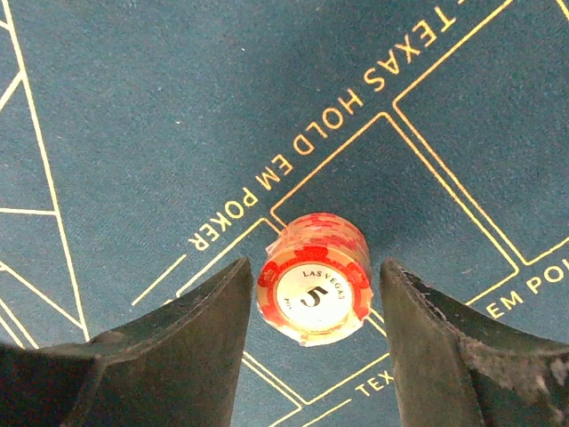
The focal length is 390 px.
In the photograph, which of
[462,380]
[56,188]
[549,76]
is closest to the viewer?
[462,380]

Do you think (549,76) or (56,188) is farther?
(56,188)

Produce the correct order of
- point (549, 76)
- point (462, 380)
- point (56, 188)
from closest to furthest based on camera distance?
point (462, 380) → point (549, 76) → point (56, 188)

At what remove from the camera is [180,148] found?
154mm

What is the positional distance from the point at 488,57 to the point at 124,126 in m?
0.136

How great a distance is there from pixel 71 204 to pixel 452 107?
6.26 inches

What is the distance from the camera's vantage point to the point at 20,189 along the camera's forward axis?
0.567ft

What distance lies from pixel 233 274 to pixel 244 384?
0.102 m

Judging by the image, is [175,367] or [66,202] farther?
[66,202]

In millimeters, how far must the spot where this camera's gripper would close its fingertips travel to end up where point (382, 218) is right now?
33

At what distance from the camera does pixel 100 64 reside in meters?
0.147

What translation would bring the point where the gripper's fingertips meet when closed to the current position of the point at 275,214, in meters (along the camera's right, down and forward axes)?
(-0.015, -0.019, 0.010)

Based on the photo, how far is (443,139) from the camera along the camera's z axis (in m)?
0.137

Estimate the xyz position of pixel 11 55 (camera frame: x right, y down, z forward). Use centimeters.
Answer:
(-10.1, -5.9, 15.1)

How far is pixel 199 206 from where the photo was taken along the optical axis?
16.3 cm

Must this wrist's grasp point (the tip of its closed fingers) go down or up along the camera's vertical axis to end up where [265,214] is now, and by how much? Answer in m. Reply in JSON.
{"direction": "up", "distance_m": 0.019}

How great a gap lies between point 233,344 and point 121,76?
0.344 feet

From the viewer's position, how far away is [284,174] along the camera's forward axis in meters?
0.152

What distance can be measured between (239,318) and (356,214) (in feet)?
0.202

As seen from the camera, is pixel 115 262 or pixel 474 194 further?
pixel 115 262

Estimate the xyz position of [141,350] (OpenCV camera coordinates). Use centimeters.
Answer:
(-2.3, 2.2, 6.5)

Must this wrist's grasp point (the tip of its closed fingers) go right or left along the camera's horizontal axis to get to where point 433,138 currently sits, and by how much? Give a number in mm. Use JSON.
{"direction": "right", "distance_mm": 43}

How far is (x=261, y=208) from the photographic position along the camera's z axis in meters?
0.159

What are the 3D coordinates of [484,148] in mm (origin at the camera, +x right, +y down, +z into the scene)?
(73, -24, 135)

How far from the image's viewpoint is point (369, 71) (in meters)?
0.132

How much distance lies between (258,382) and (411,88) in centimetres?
15.5

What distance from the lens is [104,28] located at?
0.142m
